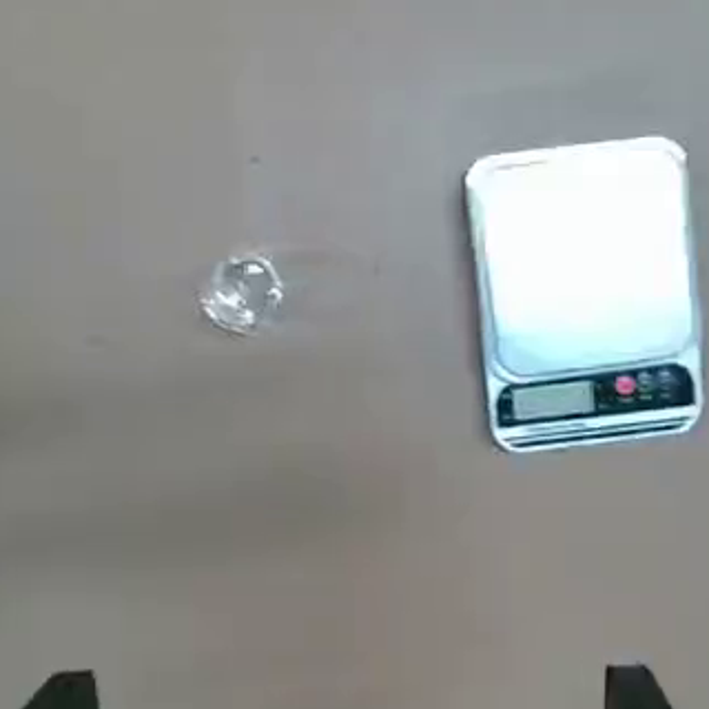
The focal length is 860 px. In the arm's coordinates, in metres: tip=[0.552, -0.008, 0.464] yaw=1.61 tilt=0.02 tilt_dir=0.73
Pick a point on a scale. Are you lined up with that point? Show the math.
Scale: at (579, 229)
Spot straight below the gripper: (388, 362)
Offset right in the picture: about 0.126 m
Offset up in the picture: about 0.091 m
Picture right, in the arm's axes = (cos(yaw), sin(yaw)) = (cos(1.61), sin(1.61)) = (-0.039, 0.999)
Picture up, in the arm's axes = (-sin(yaw), cos(yaw)) = (-0.999, -0.039)
Move = offset right * picture right + offset up * picture up = 0.126 * (-0.039, 0.999) + 0.091 * (-0.999, -0.039) = (-0.096, 0.122) m
New position = tip + move = (0.552, -0.008) + (-0.096, 0.122) = (0.456, 0.114) m
Distance to move = sqrt((-0.096)^2 + 0.122^2) = 0.155 m
Lined up (within 0.02 m)? 0.155 >= 0.02, so no
